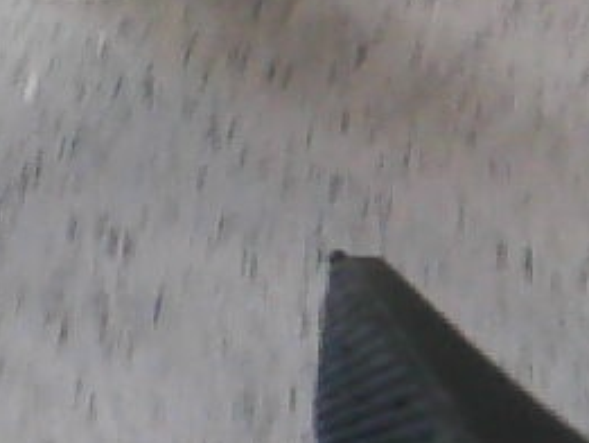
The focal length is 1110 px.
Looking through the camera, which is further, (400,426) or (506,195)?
(506,195)

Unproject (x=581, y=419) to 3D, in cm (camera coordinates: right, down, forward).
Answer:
(5.6, 3.8, 24.1)

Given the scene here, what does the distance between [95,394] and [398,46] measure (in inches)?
3.86

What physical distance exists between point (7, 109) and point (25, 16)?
0.069 ft

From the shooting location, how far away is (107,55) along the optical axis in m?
0.23

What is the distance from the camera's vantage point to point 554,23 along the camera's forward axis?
25.5 centimetres

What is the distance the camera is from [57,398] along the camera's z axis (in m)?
0.22

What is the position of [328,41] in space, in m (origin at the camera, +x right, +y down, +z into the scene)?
(0.008, -0.039, 0.244)

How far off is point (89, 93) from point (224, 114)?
1.15 inches

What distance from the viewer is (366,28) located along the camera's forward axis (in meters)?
0.25

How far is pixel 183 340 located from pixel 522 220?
76 millimetres

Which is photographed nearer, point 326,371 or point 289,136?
point 326,371

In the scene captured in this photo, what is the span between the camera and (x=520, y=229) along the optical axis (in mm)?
245

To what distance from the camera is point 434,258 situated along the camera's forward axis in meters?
0.24

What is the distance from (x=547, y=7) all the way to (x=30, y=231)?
0.12 m

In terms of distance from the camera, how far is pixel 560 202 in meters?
0.25

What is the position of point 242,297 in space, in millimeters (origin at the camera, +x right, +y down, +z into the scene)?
(-11, 15, 231)

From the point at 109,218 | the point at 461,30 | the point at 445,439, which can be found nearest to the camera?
the point at 445,439

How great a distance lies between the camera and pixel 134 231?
0.23m

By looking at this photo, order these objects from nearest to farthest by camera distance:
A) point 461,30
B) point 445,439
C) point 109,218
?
point 445,439 < point 109,218 < point 461,30

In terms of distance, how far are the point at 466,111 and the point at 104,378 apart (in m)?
0.10

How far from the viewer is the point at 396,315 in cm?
9.7
